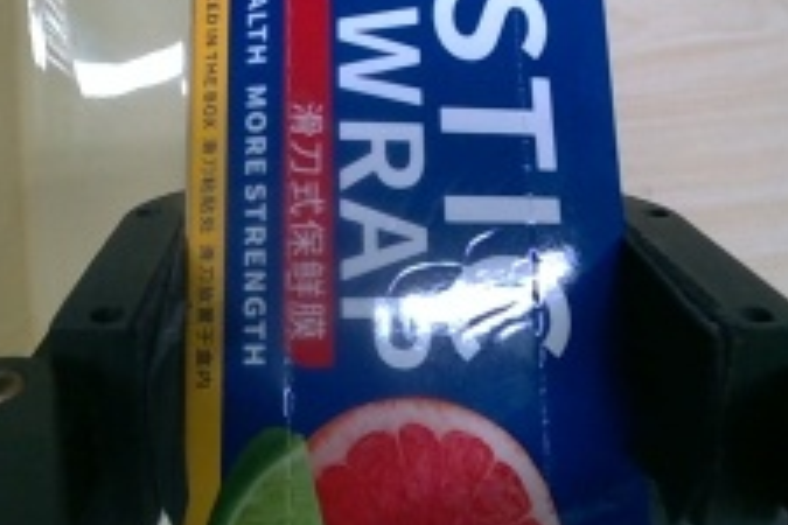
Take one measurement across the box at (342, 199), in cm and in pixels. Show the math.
Real size ≈ 5.1 cm
Edge pixels: (190, 199), (618, 199)
Apparent size = 618 - 190 = 428 px
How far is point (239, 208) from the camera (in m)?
0.087
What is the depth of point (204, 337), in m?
0.084
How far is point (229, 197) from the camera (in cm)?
8.8
